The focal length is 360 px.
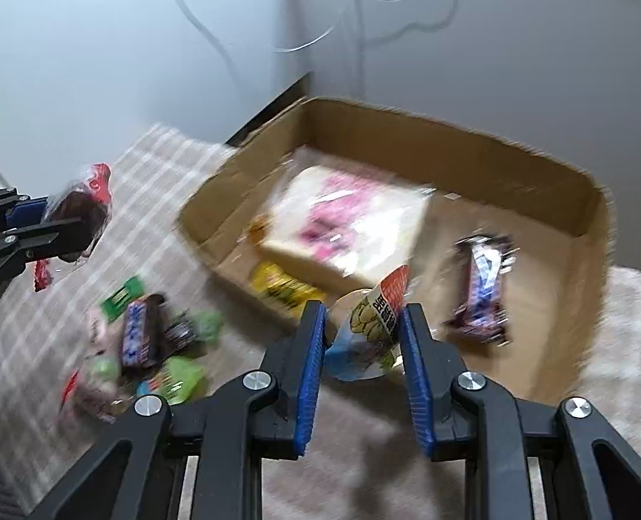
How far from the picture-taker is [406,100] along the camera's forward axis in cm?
65.5

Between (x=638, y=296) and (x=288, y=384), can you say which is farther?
(x=638, y=296)

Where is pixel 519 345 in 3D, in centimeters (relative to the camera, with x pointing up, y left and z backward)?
(-5.7, -12.2, -19.6)

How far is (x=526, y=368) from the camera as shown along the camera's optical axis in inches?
7.36

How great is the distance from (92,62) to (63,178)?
0.16m

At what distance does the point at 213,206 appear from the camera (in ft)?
0.86

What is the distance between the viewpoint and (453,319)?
7.86 inches

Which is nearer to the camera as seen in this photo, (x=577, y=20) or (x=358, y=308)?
(x=358, y=308)

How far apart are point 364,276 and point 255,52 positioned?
1.830 ft

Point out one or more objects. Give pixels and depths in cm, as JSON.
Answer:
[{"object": "yellow packet", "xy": [281, 291], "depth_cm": 23.2}, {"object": "small green packet", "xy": [124, 297], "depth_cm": 28.4}, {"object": "small cup-shaped snack", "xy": [371, 332], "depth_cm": 11.3}, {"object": "wrapped bread loaf", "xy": [339, 214], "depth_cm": 23.3}, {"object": "dark chocolate bar", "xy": [482, 285], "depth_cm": 20.0}, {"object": "dark blue-lettered bar", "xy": [138, 332], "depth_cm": 24.3}]

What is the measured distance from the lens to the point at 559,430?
0.198 feet

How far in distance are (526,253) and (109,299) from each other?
1.141 ft

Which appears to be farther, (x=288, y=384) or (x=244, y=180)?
(x=244, y=180)

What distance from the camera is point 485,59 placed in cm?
49.1

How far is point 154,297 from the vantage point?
0.875 feet

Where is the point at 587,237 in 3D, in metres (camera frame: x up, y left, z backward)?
(0.012, -0.190, -0.204)

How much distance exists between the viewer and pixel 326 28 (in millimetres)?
618

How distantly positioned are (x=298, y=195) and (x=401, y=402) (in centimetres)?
15.0
